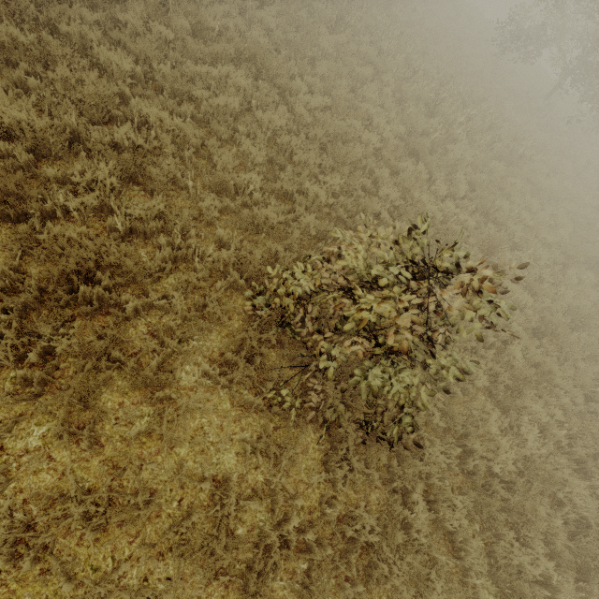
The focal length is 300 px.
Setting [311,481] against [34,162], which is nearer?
[311,481]

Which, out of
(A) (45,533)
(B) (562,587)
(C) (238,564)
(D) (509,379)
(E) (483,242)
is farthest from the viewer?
(E) (483,242)

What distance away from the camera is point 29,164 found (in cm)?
432

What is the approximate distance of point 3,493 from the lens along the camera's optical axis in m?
2.83

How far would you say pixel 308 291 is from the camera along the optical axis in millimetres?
3320

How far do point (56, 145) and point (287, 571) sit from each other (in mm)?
6584

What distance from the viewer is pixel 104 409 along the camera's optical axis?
306 cm

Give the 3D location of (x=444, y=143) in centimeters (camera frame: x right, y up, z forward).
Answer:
(465, 501, 962)

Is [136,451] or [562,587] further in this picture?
[562,587]

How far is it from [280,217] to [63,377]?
378 centimetres

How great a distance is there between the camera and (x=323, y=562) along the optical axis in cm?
355

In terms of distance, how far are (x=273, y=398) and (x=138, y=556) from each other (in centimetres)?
202

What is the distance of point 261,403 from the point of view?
12.6 feet

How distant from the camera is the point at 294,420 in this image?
13.7ft

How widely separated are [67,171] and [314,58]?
8992 mm

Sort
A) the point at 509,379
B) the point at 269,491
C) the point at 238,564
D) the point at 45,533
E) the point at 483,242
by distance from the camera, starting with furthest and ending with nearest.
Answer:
the point at 483,242 → the point at 509,379 → the point at 269,491 → the point at 238,564 → the point at 45,533

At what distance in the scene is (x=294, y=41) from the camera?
8883 millimetres

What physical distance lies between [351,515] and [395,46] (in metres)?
15.5

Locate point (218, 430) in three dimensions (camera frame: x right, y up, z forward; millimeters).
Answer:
(-1021, -1658, 3777)

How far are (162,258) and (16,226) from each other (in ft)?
6.08

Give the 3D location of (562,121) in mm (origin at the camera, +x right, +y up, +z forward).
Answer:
(15915, 10809, 18156)

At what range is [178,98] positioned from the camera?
6043mm

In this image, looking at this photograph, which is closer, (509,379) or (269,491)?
(269,491)
